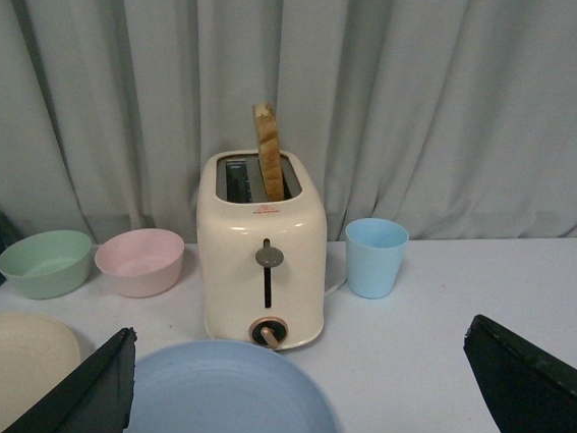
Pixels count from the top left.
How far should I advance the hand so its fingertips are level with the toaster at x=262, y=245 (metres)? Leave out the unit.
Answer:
0.235
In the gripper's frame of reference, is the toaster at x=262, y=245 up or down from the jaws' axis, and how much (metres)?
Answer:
down 0.116
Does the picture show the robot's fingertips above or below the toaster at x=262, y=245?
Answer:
below
